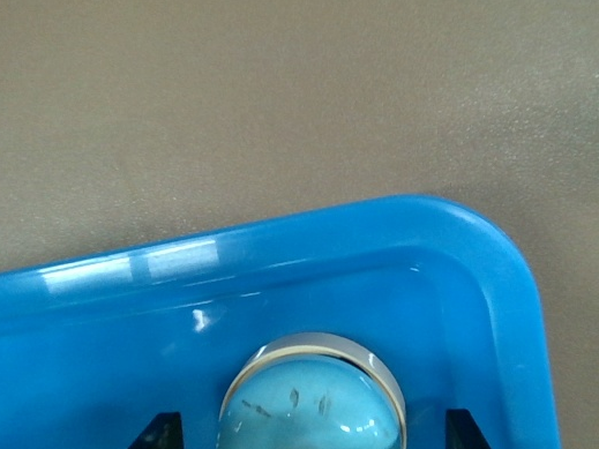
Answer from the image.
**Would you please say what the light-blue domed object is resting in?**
It is resting in a blue tray.

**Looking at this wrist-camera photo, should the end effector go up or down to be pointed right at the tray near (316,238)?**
up

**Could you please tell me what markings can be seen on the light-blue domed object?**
A few small dark marks

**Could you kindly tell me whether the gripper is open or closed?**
The gripper is open, with its two dark fingertips spread apart.

